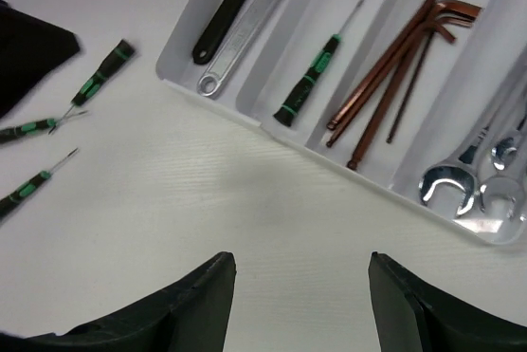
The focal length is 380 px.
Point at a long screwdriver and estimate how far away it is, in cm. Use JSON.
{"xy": [123, 52], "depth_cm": 41.5}
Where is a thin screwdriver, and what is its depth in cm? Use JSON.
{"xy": [287, 114], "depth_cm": 34.9}
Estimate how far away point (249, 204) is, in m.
0.367
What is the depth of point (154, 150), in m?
0.402
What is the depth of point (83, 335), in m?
0.069
